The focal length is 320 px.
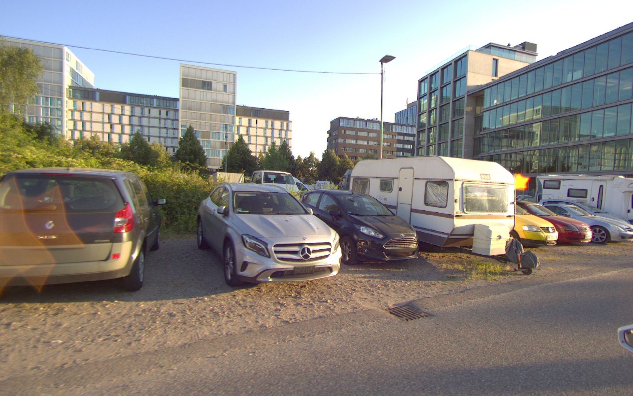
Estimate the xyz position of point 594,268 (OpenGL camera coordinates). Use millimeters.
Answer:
(6370, -1507, -7491)

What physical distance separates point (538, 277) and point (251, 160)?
6682 centimetres

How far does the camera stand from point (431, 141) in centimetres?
6528

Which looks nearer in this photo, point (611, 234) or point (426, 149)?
point (611, 234)

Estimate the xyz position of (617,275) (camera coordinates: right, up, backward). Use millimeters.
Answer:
(6352, -1524, -6919)

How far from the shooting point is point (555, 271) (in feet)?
22.8

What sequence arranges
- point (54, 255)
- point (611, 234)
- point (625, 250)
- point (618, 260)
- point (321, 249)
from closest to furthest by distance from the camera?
1. point (54, 255)
2. point (321, 249)
3. point (618, 260)
4. point (625, 250)
5. point (611, 234)

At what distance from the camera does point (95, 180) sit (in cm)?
405

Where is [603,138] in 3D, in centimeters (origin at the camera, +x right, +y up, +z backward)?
(3040, 638, -3463)

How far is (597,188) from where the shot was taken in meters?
16.1

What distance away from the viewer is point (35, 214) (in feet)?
12.2

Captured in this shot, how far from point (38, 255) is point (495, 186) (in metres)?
8.58

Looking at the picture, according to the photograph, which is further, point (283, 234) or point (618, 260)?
point (618, 260)

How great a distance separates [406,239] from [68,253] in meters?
5.37

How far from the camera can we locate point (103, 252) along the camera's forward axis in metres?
3.87

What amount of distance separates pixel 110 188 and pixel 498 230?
24.1 ft

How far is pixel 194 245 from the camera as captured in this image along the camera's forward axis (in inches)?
304

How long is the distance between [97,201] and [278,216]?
2489mm

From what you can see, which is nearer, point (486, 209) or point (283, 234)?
point (283, 234)

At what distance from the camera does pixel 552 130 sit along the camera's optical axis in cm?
3996

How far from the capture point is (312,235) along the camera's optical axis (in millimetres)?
4839

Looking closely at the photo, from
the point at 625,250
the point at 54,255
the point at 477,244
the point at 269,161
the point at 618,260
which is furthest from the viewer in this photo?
the point at 269,161

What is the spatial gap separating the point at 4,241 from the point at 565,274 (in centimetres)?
925
